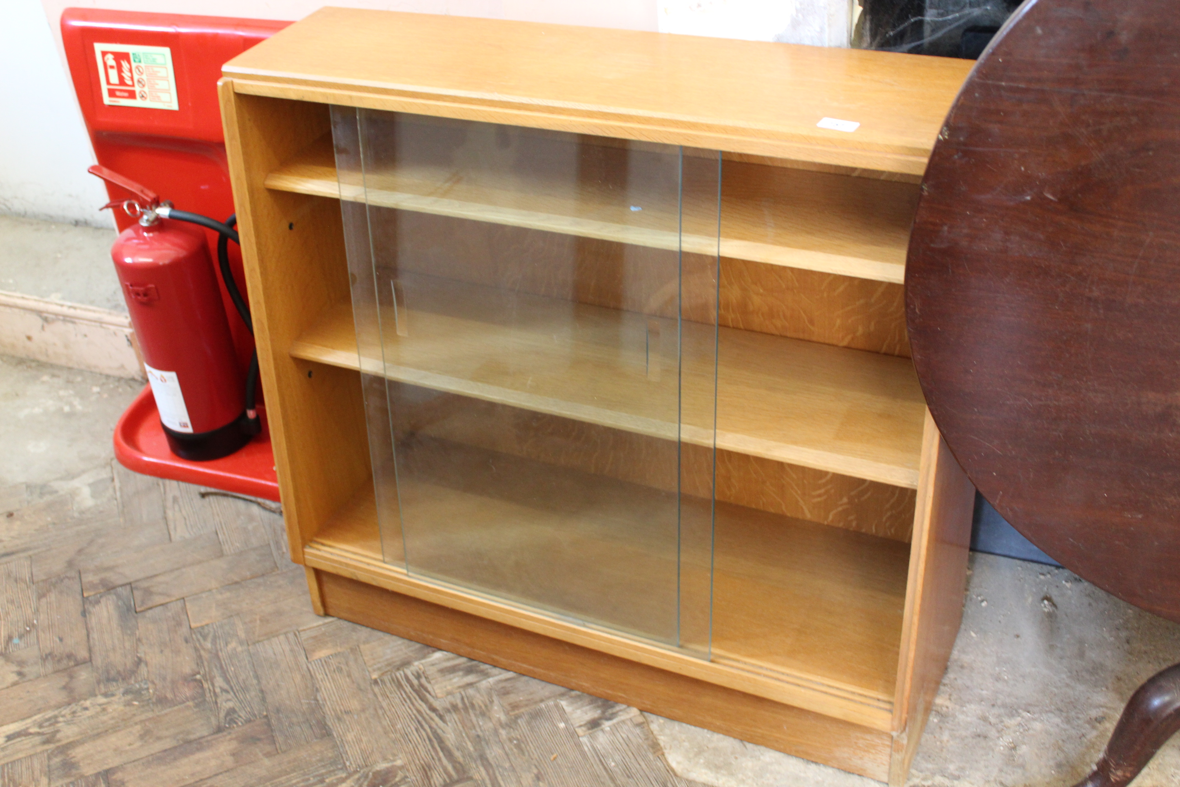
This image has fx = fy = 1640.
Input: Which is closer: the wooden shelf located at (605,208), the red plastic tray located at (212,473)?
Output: The wooden shelf.
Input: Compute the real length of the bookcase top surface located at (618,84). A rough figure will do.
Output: 3 ft.
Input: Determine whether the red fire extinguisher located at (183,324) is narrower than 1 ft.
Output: Yes.
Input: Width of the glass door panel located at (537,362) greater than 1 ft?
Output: Yes.
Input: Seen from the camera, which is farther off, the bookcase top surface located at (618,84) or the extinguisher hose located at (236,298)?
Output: The extinguisher hose.
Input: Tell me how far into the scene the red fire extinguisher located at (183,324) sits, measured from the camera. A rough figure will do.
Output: 8 ft.
